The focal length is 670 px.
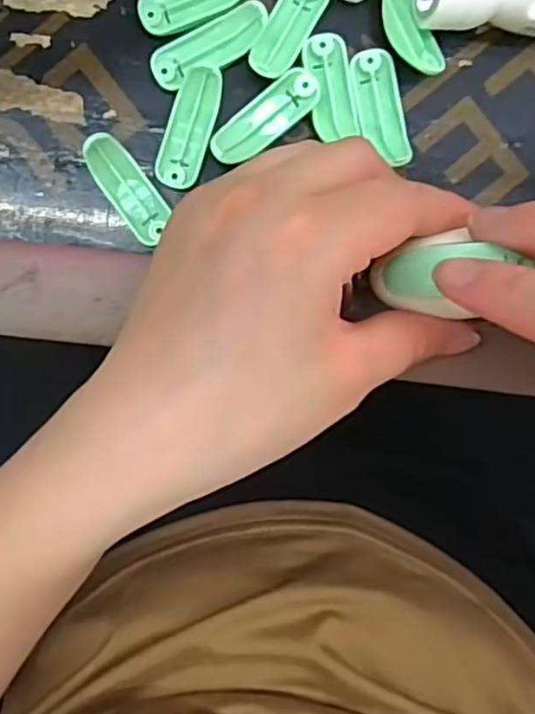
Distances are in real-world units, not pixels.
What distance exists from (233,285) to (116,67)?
0.348ft

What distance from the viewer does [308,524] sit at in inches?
13.05

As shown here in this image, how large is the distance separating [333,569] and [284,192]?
0.192 meters

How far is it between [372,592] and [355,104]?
207 millimetres

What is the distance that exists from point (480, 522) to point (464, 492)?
20 millimetres

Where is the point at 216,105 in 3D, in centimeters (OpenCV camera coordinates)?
(-1.8, -8.7, 22.3)

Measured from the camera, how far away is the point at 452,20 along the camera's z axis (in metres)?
0.215

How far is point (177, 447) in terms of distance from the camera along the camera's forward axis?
179mm

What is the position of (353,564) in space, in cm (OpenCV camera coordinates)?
(3.6, 9.1, 31.8)

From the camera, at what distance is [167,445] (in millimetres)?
179

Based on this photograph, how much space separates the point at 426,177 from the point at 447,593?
191 mm

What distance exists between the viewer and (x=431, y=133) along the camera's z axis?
241 millimetres

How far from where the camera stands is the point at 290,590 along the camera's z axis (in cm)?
30.1

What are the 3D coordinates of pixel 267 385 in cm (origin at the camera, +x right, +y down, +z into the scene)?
(-0.1, 0.6, 17.9)

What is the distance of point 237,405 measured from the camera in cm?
17.9

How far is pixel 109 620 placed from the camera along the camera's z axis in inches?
12.09

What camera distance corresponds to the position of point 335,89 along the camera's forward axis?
0.755ft

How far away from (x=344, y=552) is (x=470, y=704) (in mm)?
79
